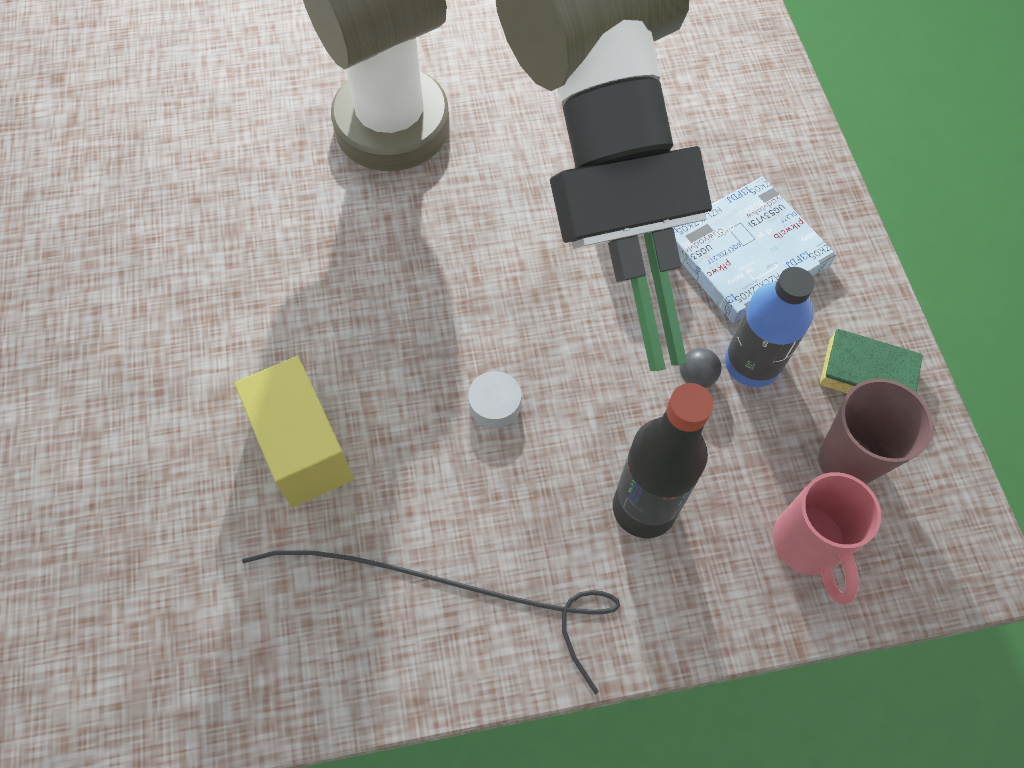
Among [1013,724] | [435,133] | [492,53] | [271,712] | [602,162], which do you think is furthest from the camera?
[1013,724]

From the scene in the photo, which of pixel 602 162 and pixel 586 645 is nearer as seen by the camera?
pixel 602 162

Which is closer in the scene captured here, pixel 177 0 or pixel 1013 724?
pixel 177 0

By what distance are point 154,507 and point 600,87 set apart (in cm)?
54.3

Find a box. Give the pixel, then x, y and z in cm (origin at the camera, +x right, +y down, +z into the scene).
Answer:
[748,246], at (24.6, -14.3, 94.3)

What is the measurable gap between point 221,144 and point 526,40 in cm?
48.4

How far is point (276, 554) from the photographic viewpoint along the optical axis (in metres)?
0.814

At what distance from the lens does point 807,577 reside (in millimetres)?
814

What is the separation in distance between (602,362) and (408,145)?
12.56 inches

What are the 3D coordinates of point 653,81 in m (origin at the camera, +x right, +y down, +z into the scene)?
(0.102, -0.218, 0.654)

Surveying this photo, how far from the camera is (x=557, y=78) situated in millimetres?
663

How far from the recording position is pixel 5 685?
2.513 feet

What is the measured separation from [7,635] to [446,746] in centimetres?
77.7

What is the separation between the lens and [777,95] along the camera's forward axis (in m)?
1.063

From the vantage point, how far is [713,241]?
945 millimetres

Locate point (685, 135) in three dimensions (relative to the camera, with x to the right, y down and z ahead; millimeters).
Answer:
(198, -283, 1035)

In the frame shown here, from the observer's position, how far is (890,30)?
207.3cm

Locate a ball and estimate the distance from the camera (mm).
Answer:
(701,367), 863 mm

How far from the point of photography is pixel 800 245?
37.17 inches
